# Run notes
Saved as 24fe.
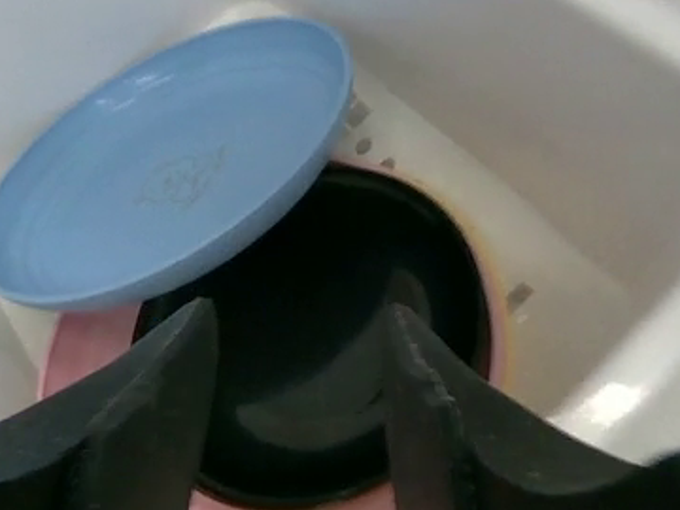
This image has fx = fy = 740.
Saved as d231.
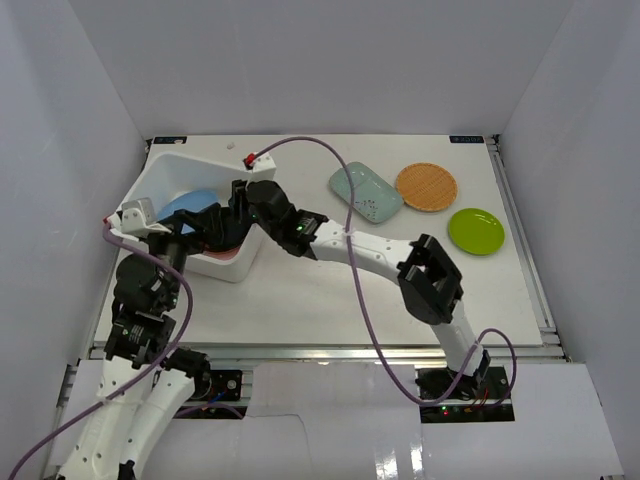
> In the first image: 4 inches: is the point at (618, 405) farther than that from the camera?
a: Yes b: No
a
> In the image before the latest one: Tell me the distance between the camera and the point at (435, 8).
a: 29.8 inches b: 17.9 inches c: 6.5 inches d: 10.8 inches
d
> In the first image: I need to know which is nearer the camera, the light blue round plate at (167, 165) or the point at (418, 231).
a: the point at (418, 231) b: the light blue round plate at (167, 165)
a
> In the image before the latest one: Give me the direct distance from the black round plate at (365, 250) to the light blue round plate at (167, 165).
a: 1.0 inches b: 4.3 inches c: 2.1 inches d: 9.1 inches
b
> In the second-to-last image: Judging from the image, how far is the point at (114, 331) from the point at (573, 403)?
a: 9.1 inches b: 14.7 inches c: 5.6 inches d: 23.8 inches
a
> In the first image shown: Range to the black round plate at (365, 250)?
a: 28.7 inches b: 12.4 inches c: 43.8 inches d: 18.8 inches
b
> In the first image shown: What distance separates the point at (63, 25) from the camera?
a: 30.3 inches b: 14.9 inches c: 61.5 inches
b
